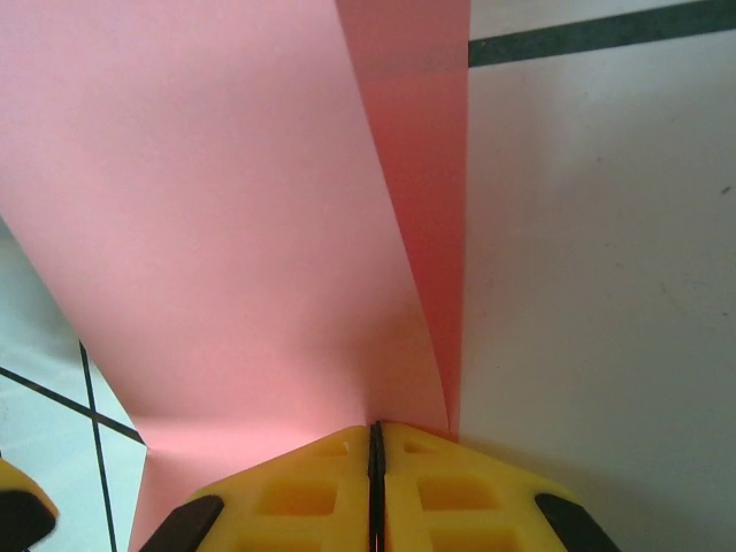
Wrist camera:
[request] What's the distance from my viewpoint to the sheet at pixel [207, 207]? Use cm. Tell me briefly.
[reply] About 11 cm from the camera.
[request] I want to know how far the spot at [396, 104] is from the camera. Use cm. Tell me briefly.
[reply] I'd say 8 cm.
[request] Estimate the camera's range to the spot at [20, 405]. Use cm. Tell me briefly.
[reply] The depth is 20 cm.
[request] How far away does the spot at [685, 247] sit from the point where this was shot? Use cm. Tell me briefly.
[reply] 6 cm.
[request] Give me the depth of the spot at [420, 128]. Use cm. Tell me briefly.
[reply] Estimated at 8 cm.
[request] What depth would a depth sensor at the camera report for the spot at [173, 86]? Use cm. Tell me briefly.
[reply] The spot at [173, 86] sits about 10 cm away.
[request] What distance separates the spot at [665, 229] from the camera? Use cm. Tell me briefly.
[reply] About 6 cm from the camera.
